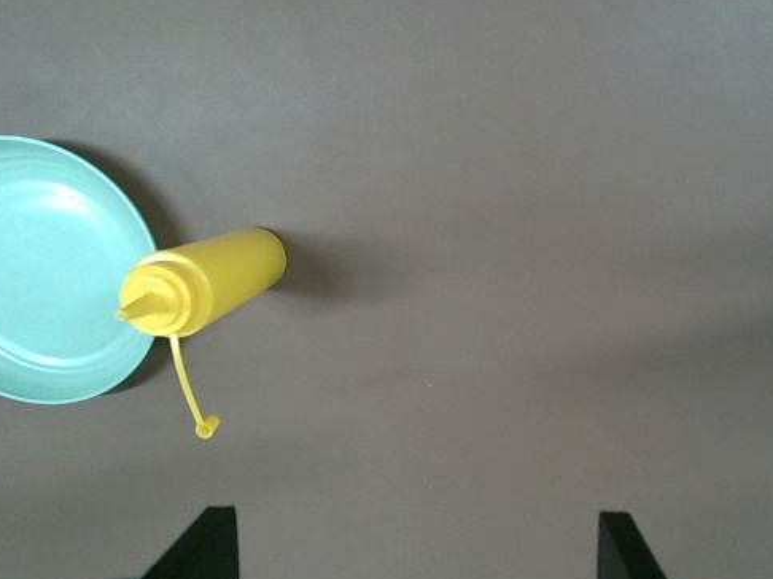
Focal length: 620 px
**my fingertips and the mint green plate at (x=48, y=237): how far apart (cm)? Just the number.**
43.2

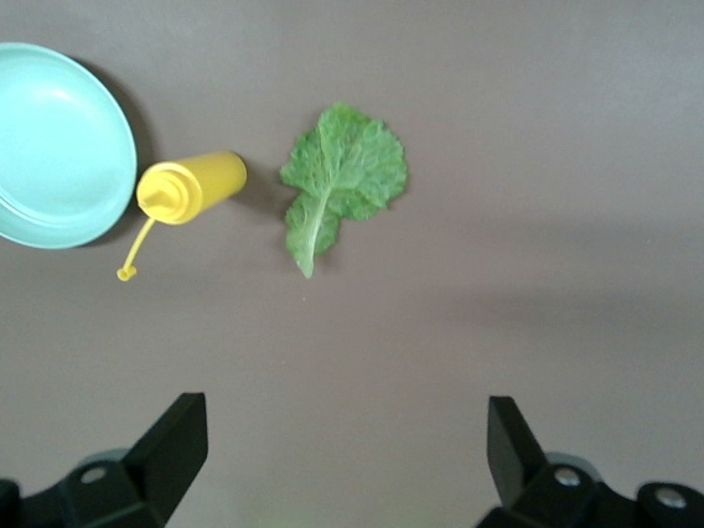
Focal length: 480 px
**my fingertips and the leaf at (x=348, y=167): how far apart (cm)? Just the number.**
33.9

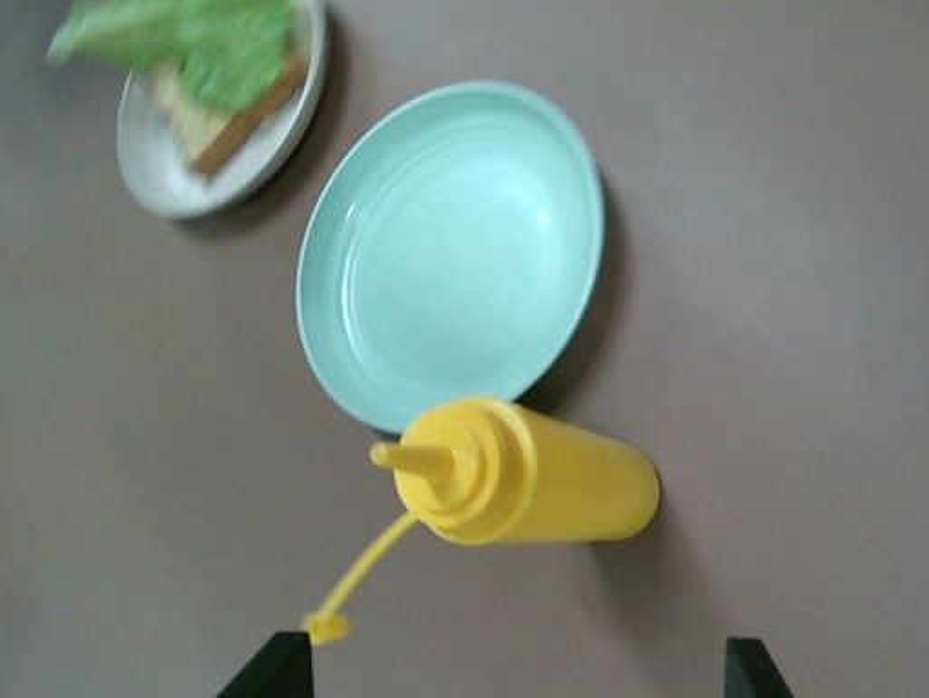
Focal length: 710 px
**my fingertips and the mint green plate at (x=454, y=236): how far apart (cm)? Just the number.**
29.2

